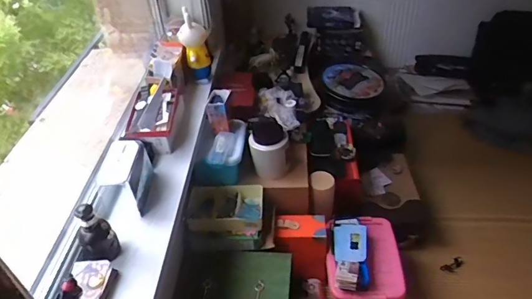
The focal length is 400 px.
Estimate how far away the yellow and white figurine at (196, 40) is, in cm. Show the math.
Edge pixels: (181, 7), (209, 79)
Real size ≈ 22.4 cm
Size in pixels = √((209 - 181)² + (79 - 7)²) = 77 px
Distance = focal length × real size / size in pixels = 400 × 22.4 / 77 = 116.4 cm
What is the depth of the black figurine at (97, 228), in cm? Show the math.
Edge pixels: (87, 203), (101, 259)
Real size ≈ 10.7 cm
Size in pixels = √((101 - 87)² + (259 - 203)²) = 58 px
Distance = focal length × real size / size in pixels = 400 × 10.7 / 58 = 73.8 cm
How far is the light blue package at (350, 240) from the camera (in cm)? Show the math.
Edge pixels: (350, 223), (350, 261)
Real size ≈ 10.6 cm
Size in pixels = 261 - 223 = 38 px
Distance = focal length × real size / size in pixels = 400 × 10.6 / 38 = 111.6 cm
